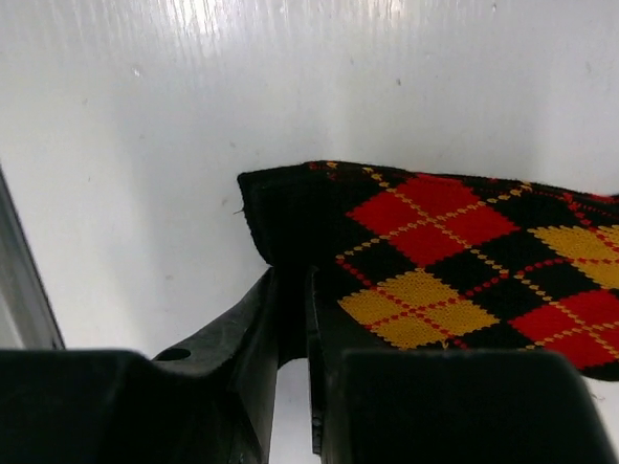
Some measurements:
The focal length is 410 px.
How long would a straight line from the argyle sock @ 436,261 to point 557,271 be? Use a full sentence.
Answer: The argyle sock @ 436,261 and point 557,271 sit about 4.5 cm from each other.
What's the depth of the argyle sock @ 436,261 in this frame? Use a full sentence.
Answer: In this image, the depth of the argyle sock @ 436,261 is roughly 14.6 cm.
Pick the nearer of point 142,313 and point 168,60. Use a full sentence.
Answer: Comparing point 142,313 and point 168,60, the smaller distance from the camera belongs to point 168,60.
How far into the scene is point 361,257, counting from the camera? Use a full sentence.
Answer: Point 361,257 has a depth from the camera of 14.6 cm.
